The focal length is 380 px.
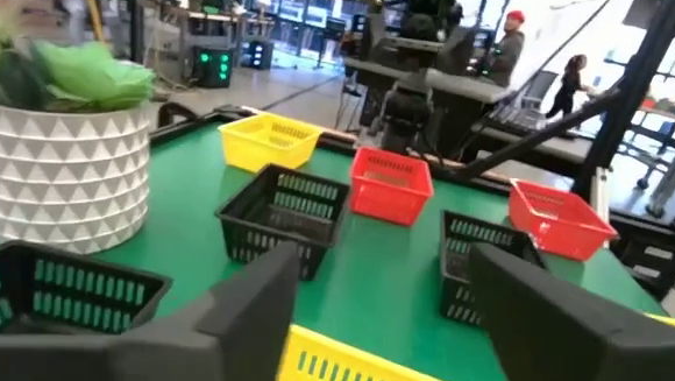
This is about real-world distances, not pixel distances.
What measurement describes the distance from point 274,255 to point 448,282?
0.271 metres

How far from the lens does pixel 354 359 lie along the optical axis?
0.704ft

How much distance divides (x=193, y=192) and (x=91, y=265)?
9.14 inches

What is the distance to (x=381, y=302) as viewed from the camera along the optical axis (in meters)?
0.353

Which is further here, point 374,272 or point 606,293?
point 606,293

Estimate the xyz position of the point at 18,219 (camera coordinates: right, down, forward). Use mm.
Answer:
(-251, 23, 300)

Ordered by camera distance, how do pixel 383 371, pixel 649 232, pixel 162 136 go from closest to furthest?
pixel 383 371
pixel 162 136
pixel 649 232

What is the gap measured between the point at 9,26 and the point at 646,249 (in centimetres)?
97.7

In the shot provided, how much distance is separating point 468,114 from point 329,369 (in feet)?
3.067

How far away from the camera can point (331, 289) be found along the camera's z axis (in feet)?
1.171

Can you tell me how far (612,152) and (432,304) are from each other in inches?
20.61

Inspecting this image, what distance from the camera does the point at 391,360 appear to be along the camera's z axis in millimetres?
291

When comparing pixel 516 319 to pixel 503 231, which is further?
pixel 503 231

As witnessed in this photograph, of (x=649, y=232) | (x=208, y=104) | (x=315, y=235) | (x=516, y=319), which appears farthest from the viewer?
(x=208, y=104)

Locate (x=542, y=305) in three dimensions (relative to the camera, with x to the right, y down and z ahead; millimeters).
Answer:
(39, 22, 69)

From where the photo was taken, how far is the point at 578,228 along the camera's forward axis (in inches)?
19.51

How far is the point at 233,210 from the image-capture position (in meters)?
0.374

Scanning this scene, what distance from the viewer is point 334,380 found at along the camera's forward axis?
230mm

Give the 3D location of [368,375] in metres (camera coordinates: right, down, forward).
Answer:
(0.018, 0.107, 0.216)

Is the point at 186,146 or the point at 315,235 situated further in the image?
the point at 186,146

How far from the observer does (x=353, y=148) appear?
0.745 m

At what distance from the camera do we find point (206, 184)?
0.503m

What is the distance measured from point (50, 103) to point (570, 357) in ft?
1.134
